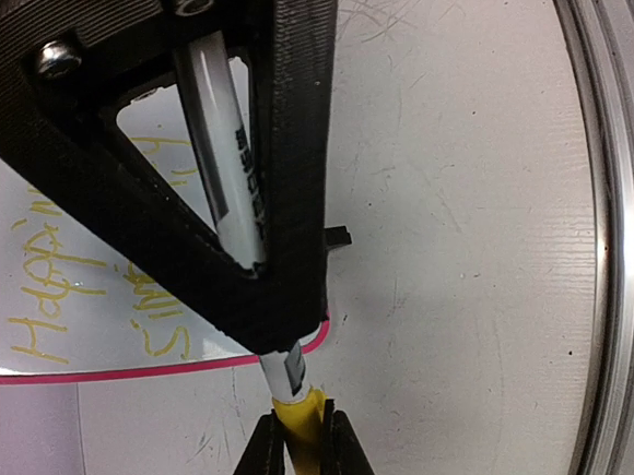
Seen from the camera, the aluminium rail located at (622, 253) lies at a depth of 18 centimetres.
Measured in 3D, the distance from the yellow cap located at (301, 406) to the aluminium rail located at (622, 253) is 22 centimetres.
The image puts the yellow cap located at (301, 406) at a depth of 8 centimetres.
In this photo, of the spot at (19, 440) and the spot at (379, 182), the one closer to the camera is the spot at (379, 182).
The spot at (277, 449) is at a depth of 7 centimetres.
